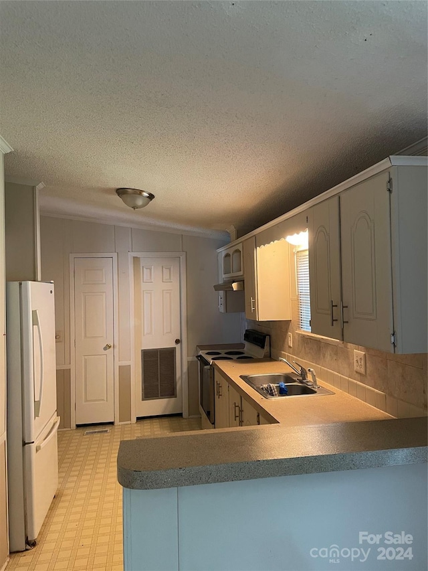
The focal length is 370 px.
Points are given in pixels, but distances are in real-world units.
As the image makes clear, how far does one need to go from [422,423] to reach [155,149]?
1.82 m

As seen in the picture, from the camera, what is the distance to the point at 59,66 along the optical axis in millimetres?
1253

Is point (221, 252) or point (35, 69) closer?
point (35, 69)

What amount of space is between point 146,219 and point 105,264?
0.79m

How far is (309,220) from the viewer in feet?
7.06

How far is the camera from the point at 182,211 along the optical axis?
11.6 feet

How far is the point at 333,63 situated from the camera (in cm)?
113

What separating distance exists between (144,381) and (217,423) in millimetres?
1448

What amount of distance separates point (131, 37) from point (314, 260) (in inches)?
56.8

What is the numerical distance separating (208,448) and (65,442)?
325 cm

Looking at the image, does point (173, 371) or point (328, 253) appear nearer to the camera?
point (328, 253)

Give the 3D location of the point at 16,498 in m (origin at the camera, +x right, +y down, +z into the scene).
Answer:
(-1.24, 1.34, 2.32)

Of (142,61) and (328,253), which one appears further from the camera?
(328,253)

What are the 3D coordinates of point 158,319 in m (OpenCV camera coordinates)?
(-0.69, 0.43, 4.64)

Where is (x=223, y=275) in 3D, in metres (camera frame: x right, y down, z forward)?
(0.11, -0.12, 4.41)

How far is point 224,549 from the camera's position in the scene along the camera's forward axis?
4.13 ft

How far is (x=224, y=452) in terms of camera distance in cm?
129

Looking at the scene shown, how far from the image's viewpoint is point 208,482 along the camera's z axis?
1196mm

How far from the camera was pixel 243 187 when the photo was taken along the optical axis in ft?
8.57

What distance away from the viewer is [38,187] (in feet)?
9.43

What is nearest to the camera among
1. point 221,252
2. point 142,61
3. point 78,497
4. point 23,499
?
point 142,61

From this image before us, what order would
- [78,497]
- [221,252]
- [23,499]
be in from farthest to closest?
1. [221,252]
2. [78,497]
3. [23,499]

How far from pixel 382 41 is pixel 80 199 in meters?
2.89
